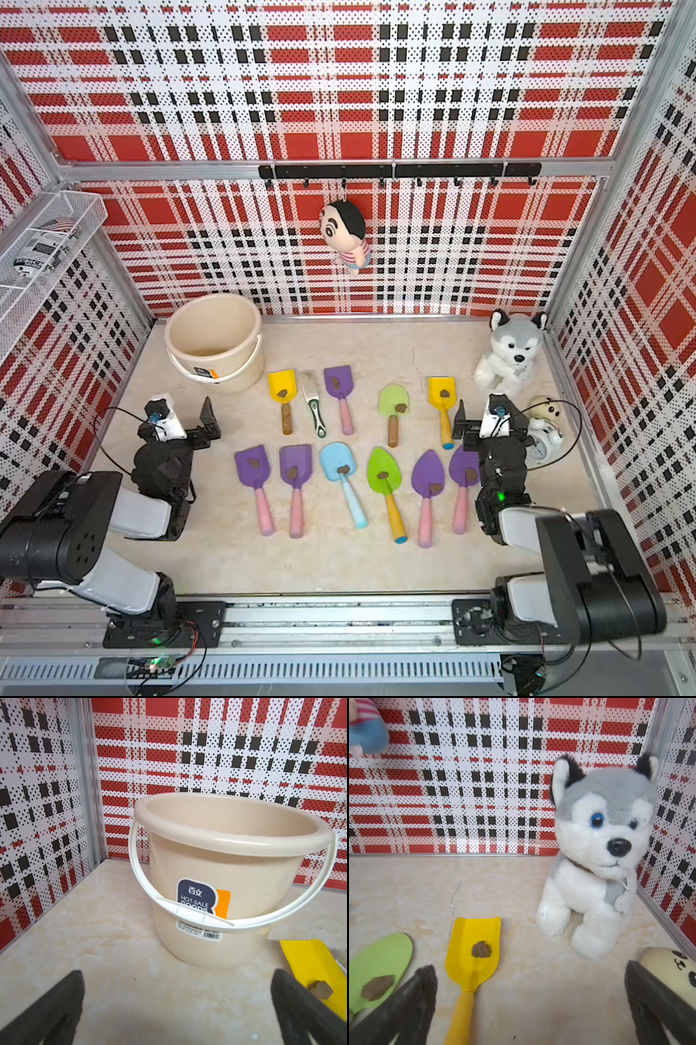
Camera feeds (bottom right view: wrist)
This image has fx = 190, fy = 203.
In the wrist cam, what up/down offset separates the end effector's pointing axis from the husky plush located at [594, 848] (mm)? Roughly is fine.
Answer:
up by 16 millimetres
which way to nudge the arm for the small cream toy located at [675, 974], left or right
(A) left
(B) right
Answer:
B
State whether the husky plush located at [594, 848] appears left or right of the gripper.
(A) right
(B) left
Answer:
A
